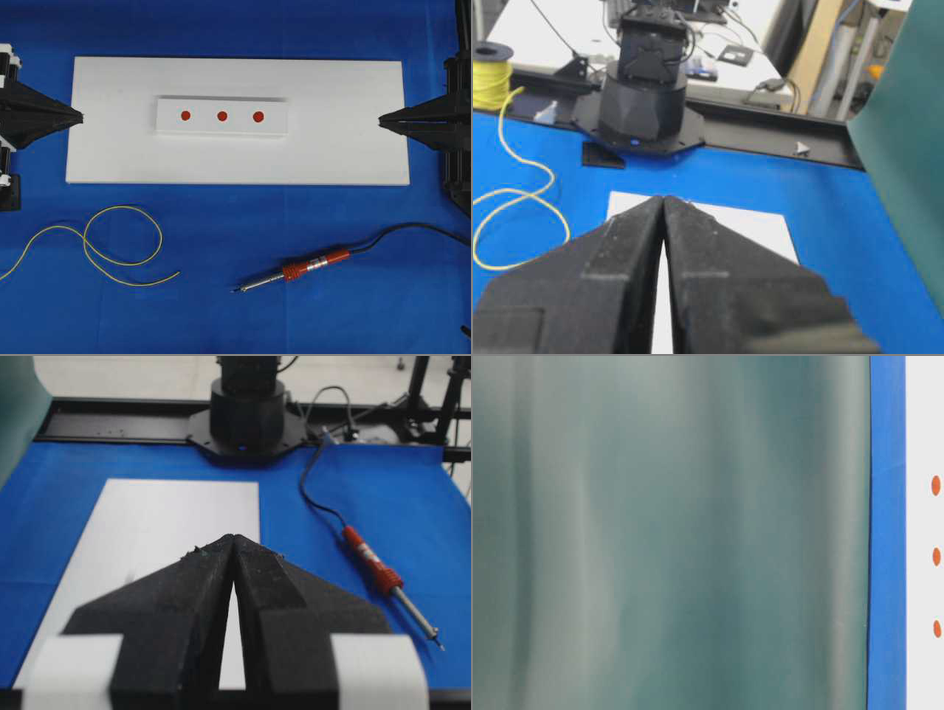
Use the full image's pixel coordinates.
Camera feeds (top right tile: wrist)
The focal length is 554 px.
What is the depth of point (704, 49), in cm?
128.3
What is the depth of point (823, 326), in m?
0.070
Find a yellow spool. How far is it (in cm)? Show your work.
Location: (487, 73)
Edge pixels: (482, 109), (487, 42)
Size in pixels = sqrt((487 - 482)^2 + (109 - 42)^2) = 67 px
Physical size: about 10.0 cm
Depth = focal length * physical size / size in pixels = 554 * 10.0 / 67 = 82.7 cm
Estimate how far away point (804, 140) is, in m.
0.916
